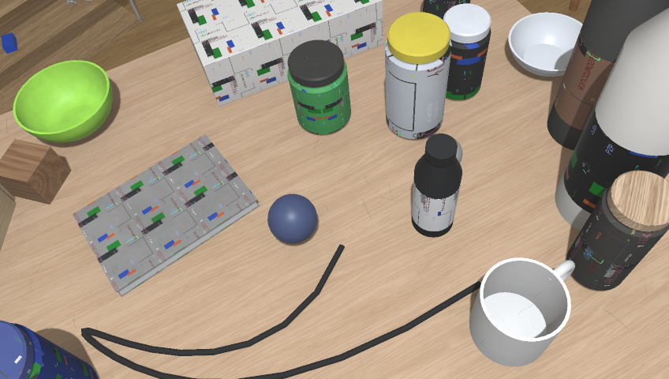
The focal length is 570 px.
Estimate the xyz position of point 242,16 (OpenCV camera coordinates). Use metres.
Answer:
(-0.123, -0.231, 0.755)

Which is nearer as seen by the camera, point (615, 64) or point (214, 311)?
point (615, 64)

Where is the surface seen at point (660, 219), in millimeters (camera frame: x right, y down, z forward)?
(274, 25, 474)

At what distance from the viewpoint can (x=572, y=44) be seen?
766 mm

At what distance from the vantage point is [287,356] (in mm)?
590

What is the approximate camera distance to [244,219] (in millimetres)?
681

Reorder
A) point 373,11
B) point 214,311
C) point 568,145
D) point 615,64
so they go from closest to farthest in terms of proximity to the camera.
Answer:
point 615,64
point 214,311
point 568,145
point 373,11

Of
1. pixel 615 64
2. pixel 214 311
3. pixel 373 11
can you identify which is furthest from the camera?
pixel 373 11

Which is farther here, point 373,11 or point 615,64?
point 373,11

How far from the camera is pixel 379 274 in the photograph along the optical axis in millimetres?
629

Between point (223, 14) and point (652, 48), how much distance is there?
20.66 inches

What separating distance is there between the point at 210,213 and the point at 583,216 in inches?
16.62

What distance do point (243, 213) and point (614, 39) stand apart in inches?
17.29

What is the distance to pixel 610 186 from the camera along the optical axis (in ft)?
1.693

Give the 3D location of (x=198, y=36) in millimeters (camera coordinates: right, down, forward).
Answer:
(-179, -200, 742)

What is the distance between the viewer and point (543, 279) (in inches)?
21.43

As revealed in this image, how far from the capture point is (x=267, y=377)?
1.883ft

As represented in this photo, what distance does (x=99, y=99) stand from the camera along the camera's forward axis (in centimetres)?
79.5

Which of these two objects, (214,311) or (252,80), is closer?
(214,311)

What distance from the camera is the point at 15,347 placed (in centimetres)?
47.4

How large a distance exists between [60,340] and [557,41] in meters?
0.729

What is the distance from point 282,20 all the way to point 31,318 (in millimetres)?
471

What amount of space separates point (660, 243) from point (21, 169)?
0.743 metres
